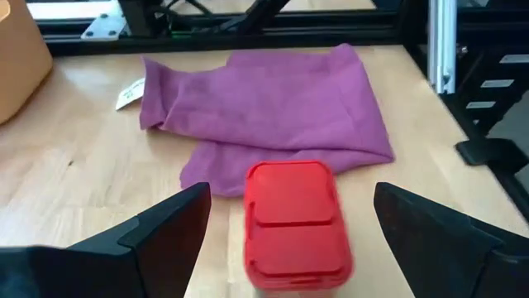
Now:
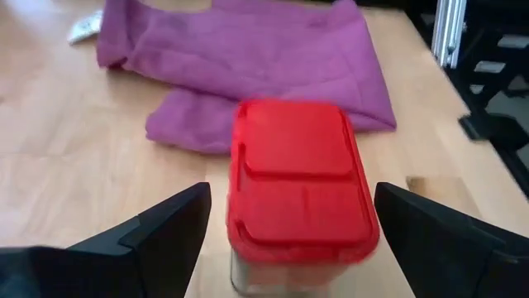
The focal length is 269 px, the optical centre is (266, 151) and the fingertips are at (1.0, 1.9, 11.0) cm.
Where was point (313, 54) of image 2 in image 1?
[316, 99]
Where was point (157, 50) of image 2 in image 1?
[185, 113]
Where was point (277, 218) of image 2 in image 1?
[278, 256]
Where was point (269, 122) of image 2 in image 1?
[271, 183]
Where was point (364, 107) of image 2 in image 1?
[362, 144]
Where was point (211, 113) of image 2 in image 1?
[231, 162]
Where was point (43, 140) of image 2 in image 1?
[103, 192]
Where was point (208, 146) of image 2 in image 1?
[230, 191]
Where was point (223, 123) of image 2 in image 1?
[241, 169]
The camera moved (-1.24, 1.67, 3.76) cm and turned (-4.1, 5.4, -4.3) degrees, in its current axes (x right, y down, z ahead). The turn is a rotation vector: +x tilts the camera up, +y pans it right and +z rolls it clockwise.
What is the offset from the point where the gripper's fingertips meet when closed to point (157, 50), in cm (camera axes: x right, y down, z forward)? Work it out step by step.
Same point in image 1: (185, 113)
Lens distortion: small
Without the rotation = (185, 113) rotated by (4.1, -5.4, 4.3) degrees = (159, 84)
Shift in y = 84 - 50 = 34 px
Pixels from centre = 84 - 151 = -67 px
Depth = (focal length · move down - pixels from centre · move ahead) / shift = (269 · 1.67 - (-67) · 3.76) / 34 = (449.23 - (-251.92)) / 34 = 701.15 / 34 = 20.6 cm
Right of the camera ≈ -8.5 cm
Down from the camera ≈ -7.8 cm
From the fingertips = (right, down, depth) - fingertips = (-8.5, -7.8, 20.6) - (1.0, 1.9, 11.0) = (-9.5, -9.7, 9.6) cm
Would the fingertips close on that exact spot? no
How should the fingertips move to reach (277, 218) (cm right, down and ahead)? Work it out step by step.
Same point in image 1: (278, 256)
Lens distortion: small
Without the rotation = (278, 256) rotated by (4.1, -5.4, 4.3) degrees = (246, 234)
Shift in x = 246 - 277 = -31 px
Pixels from centre = 246 - 266 = -20 px
Depth = (focal length · move right - pixels from centre · move ahead) / shift = (269 · (-1.24) - (-20) · 3.76) / (-31) = (-333.56 - (-75.2)) / (-31) = -258.36 / (-31) = 8.3 cm
Right of the camera = (x - centre x) · depth / focal length = (277 - 266) · 8.3 / 269 = 0.3 cm
Down from the camera = (y - centre y) · depth / focal length = (218 - 151) · 8.3 / 269 = 2.1 cm
From the fingertips = (right, down, depth) - fingertips = (0.3, 2.1, 8.3) - (1.0, 1.9, 11.0) = (-0.7, 0.2, -2.7) cm
Would the fingertips close on that exact spot? maybe
